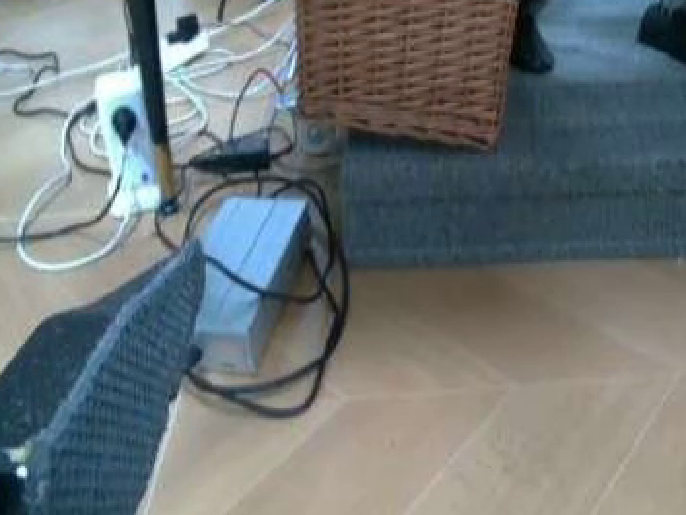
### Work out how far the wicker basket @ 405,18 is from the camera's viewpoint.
approx. 824 millimeters

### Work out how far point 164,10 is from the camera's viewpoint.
approx. 1988 millimeters

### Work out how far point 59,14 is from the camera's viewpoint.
approx. 2017 millimeters

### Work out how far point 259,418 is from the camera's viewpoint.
approx. 731 millimeters

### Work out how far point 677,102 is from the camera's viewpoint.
approx. 957 millimeters

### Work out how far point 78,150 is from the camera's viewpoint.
approx. 1283 millimeters

